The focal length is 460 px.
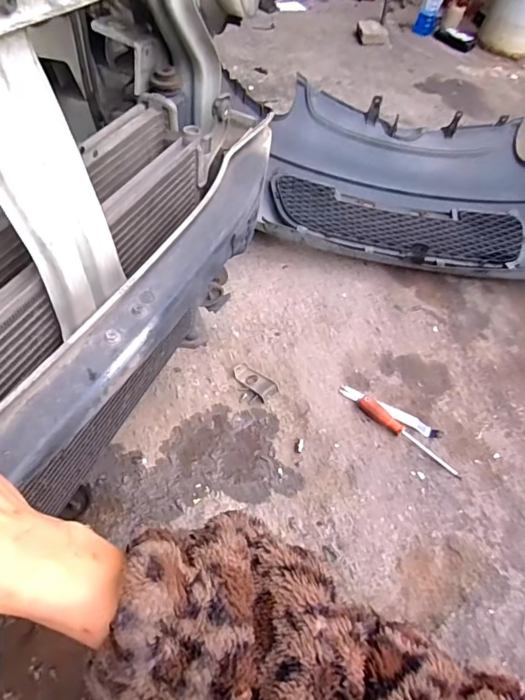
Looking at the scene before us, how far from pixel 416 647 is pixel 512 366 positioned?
1047 millimetres

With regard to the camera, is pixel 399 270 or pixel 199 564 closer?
pixel 199 564

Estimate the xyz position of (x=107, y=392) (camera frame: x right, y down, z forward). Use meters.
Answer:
(-0.141, 0.039, 0.421)

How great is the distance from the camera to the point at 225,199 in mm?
553

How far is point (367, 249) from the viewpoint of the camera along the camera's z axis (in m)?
1.316

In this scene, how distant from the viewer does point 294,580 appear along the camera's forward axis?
272 mm

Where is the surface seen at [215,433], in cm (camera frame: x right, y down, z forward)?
(-10.0, 17.5, 97.9)

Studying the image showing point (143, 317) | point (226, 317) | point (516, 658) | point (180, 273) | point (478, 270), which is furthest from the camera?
point (478, 270)

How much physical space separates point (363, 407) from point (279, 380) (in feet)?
0.646

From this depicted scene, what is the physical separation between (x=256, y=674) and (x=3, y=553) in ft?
0.482

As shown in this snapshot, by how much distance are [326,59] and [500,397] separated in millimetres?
1874

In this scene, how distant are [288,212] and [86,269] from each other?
1028 mm

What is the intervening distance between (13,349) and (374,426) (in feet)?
2.622

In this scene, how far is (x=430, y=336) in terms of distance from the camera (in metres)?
1.203

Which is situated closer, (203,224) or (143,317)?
(143,317)

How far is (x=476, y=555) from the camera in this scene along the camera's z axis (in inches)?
33.94

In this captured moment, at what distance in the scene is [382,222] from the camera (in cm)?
140.3

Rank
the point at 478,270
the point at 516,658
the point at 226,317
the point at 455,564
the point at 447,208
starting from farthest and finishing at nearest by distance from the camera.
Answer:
the point at 447,208 > the point at 478,270 > the point at 226,317 > the point at 455,564 > the point at 516,658

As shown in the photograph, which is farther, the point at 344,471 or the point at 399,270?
the point at 399,270

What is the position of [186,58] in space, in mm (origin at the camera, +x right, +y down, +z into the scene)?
(-88, -334, 532)

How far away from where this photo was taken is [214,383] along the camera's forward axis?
1045 millimetres

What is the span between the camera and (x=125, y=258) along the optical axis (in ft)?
1.530

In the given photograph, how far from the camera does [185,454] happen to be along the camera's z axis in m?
0.937
